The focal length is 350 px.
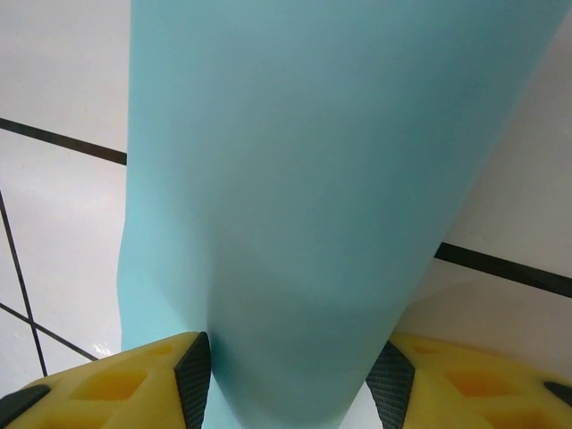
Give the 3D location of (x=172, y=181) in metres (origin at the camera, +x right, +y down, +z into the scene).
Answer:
(-0.031, -0.010, 0.097)

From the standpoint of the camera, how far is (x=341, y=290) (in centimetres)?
7.3

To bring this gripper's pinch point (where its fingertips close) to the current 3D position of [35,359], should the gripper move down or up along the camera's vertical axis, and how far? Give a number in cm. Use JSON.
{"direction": "down", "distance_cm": 4.2}

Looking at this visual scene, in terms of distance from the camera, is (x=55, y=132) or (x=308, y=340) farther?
(x=55, y=132)

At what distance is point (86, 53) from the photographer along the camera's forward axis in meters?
0.096

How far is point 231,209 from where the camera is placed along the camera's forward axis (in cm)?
8.6

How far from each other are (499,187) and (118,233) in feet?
0.362

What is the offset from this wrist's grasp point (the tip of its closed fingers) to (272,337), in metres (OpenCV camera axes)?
(-0.005, -0.005, -0.007)

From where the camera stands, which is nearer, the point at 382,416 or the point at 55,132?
the point at 382,416

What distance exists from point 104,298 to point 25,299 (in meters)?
0.062

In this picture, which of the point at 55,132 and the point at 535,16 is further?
the point at 55,132

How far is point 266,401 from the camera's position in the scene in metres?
0.094

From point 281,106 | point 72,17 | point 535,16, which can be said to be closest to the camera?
point 535,16

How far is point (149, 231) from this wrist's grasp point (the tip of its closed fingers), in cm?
5.6

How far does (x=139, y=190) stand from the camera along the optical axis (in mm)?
106

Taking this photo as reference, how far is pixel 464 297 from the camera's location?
0.075 metres

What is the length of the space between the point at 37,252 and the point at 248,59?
5.11 inches

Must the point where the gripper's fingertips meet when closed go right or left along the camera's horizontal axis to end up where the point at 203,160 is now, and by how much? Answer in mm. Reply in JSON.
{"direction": "left", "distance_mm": 23}

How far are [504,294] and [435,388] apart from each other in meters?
0.026

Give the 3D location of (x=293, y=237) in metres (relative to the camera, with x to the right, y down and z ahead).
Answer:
(0.002, 0.004, 0.077)

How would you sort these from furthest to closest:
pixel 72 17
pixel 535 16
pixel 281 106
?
pixel 72 17 → pixel 281 106 → pixel 535 16

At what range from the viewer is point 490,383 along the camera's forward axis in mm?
67

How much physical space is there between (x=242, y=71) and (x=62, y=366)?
0.584ft

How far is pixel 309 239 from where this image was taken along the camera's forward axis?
7.5cm

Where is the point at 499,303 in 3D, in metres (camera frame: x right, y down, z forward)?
(0.044, 0.018, 0.073)

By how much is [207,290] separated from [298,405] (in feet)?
0.126

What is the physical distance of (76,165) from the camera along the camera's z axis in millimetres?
115
